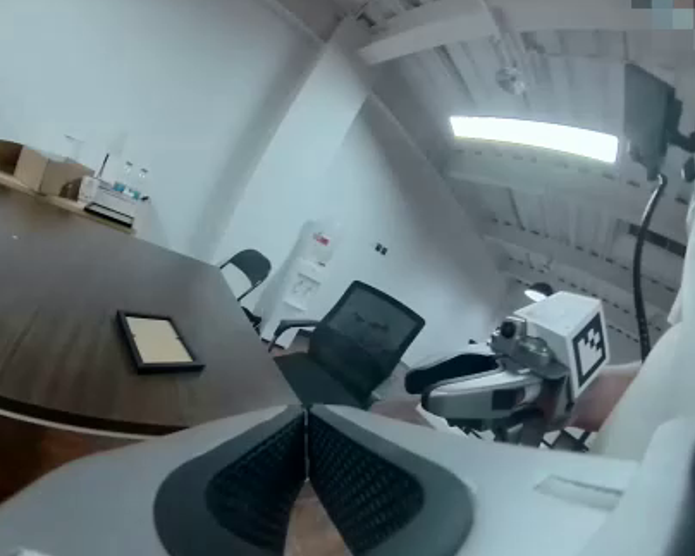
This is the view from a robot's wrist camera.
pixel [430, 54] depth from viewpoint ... 173.0 centimeters
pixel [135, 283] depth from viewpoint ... 46.6 centimeters
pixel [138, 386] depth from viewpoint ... 25.4 centimeters
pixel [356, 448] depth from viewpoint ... 7.7 centimeters
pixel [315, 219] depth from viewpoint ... 233.7 centimeters
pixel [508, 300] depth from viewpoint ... 493.4 centimeters
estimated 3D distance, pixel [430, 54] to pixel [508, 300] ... 466.9 centimeters
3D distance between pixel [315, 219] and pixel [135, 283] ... 195.8 centimeters
